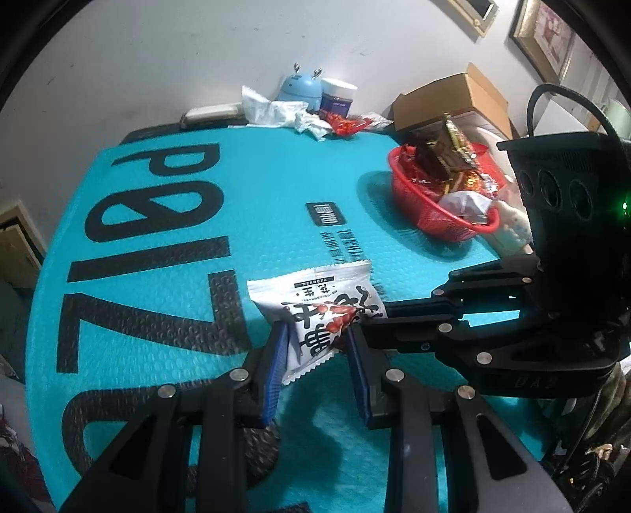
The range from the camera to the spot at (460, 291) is 13.0 centimetres.
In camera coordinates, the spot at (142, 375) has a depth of 12.3 centimetres.
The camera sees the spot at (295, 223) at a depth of 24.3 centimetres.
